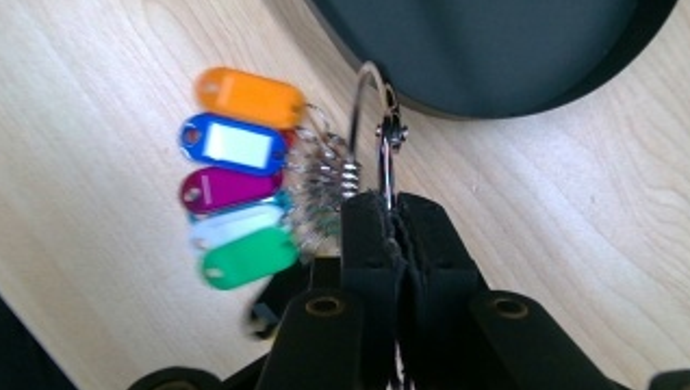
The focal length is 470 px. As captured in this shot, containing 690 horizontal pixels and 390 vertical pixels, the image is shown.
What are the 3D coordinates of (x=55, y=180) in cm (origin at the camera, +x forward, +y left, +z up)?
(22.1, 13.6, 0.6)

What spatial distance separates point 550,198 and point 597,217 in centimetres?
2.6

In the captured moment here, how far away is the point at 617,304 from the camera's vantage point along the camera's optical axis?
232mm

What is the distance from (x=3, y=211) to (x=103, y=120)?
66 mm

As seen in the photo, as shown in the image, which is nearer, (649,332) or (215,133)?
(215,133)

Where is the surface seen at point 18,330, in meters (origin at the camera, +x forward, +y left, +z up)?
(0.241, 0.169, -0.070)

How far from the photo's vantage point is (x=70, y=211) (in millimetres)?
223

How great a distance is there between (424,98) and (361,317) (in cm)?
16.4

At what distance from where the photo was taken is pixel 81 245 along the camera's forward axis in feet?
0.737

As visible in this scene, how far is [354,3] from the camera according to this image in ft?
0.705

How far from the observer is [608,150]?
0.223 metres

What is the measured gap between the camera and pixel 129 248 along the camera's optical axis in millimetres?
225

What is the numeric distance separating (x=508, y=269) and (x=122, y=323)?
0.191 metres

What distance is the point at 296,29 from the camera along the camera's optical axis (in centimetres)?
21.6

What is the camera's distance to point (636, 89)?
22.1 centimetres

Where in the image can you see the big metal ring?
[374,120]
